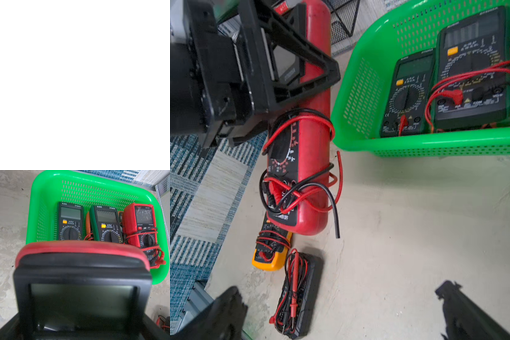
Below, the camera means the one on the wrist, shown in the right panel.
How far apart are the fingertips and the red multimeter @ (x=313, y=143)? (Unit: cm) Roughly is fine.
The red multimeter @ (x=313, y=143) is 10 cm away.

